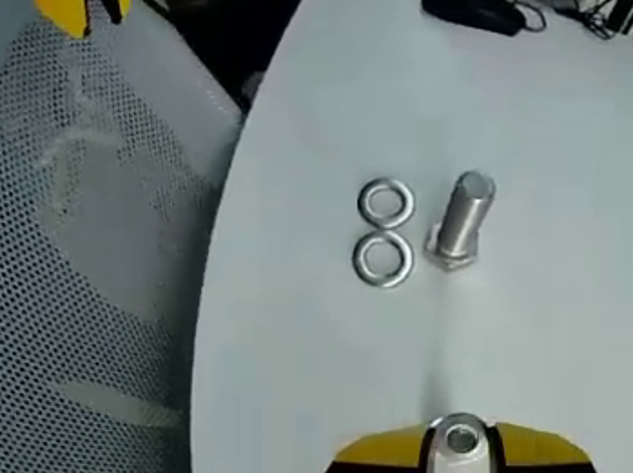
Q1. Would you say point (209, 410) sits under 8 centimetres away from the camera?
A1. No.

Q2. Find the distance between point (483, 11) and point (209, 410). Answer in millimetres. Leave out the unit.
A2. 407

